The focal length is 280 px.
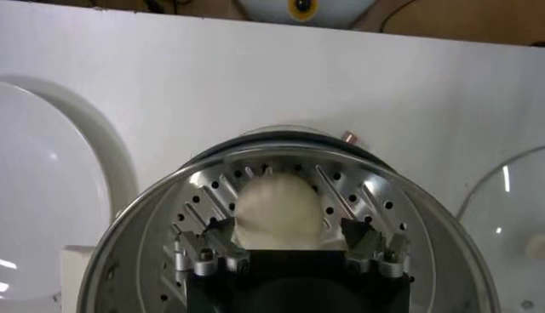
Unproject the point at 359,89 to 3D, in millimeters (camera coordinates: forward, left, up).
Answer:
(369, -112, 90)

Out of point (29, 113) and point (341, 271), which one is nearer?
point (341, 271)

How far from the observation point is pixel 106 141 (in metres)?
0.388

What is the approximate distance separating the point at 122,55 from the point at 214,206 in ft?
0.846

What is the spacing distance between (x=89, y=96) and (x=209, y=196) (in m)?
0.262

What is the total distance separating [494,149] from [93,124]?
1.818 feet

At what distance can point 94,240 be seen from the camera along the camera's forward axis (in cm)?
41.7

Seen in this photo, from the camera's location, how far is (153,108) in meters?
0.377

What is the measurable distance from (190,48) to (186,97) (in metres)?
0.063

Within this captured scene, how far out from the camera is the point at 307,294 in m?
0.129

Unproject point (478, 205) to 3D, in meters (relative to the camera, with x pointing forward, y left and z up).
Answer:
(0.393, -0.288, -0.068)

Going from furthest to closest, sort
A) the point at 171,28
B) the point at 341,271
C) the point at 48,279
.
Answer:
the point at 48,279 → the point at 171,28 → the point at 341,271

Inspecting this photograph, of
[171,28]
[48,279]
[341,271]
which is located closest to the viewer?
[341,271]

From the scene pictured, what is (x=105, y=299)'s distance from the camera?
0.195 meters

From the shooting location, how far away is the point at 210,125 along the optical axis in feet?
1.248

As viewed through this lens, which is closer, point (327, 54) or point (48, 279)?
point (327, 54)

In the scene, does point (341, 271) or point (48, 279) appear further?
point (48, 279)

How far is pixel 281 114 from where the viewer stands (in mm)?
377

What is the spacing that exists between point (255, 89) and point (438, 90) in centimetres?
24.3

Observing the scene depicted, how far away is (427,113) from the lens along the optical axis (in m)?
0.373

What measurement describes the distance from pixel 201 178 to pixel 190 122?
170mm

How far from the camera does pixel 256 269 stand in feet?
0.499

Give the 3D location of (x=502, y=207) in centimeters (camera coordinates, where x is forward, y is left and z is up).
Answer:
(39.2, -32.3, -7.0)
